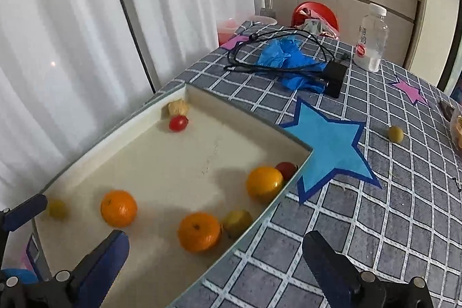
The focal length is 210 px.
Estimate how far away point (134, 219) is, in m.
0.21
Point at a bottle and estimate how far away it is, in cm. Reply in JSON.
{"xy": [372, 56], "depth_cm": 30.8}
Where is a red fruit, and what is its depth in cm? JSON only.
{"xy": [179, 122], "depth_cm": 26.5}
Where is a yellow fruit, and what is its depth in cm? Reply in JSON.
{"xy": [236, 221], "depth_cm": 17.1}
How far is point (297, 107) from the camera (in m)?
0.28
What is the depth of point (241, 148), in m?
0.24
